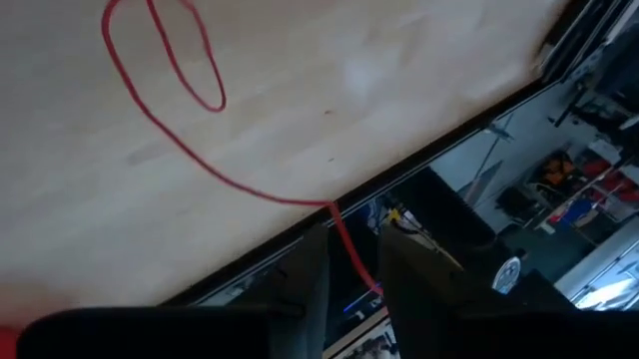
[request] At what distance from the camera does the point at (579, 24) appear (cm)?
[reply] 43.1 cm
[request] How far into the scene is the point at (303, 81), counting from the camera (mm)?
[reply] 250 mm
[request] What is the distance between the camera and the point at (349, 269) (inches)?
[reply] 77.9 in
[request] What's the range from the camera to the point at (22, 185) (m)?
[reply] 0.187 m
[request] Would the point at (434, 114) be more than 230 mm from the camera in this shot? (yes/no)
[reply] yes
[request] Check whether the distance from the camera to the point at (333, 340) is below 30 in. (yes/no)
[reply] no
